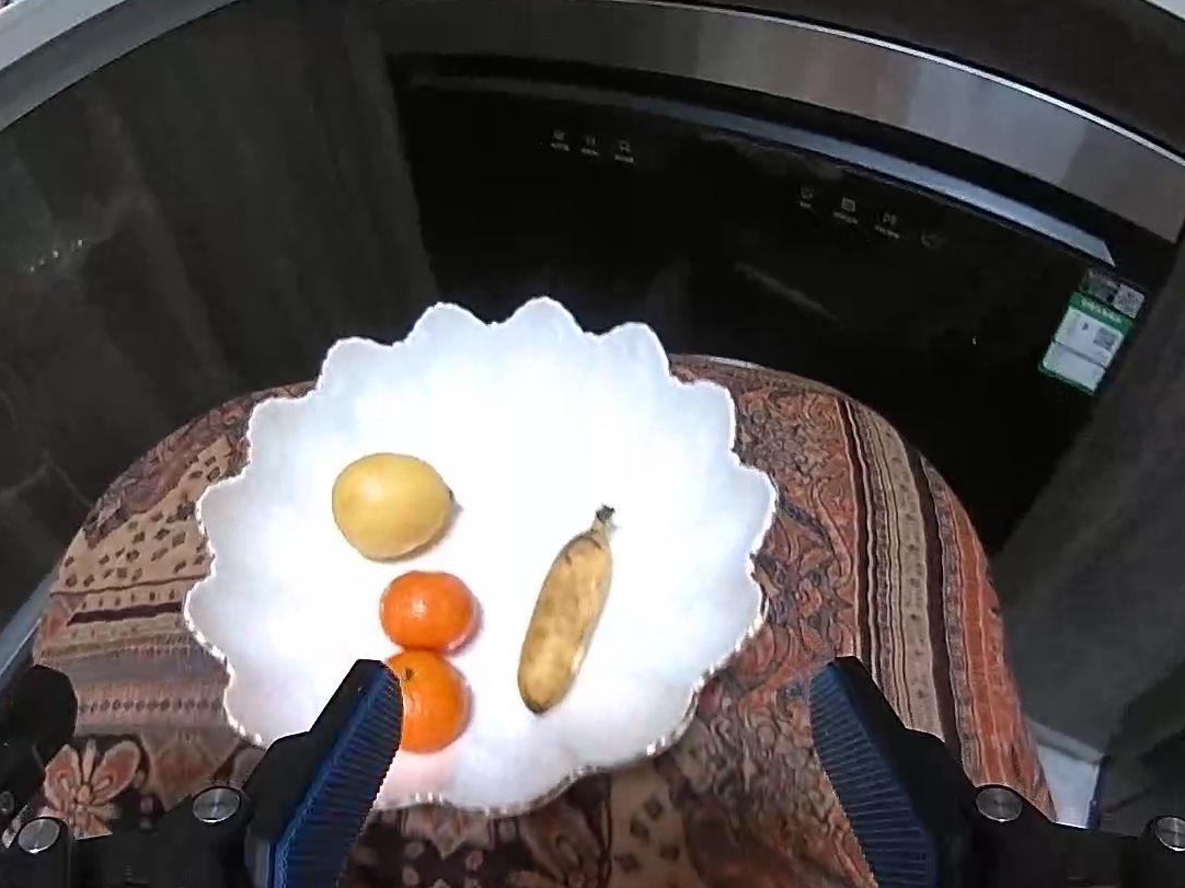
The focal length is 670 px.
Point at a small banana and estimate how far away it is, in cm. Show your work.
Location: (565, 611)
Endpoints: (538, 596), (600, 621)
Size in pixels = √((600 − 538)² + (621 − 596)²) = 67 px
Physical size ≈ 3.3 cm
Depth = focal length × physical size / size in pixels = 670 × 3.3 / 67 = 33.0 cm
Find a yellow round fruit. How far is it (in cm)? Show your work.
Location: (390, 505)
Endpoints: (357, 460), (426, 551)
Size in pixels = √((426 − 357)² + (551 − 460)²) = 114 px
Physical size ≈ 5.9 cm
Depth = focal length × physical size / size in pixels = 670 × 5.9 / 114 = 34.7 cm
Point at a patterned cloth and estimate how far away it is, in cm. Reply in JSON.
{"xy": [881, 565], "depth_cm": 34.5}
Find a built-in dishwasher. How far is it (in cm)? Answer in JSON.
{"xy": [771, 193], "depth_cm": 40.1}
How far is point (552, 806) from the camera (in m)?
0.28
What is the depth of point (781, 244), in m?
0.43
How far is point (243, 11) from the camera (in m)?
0.36
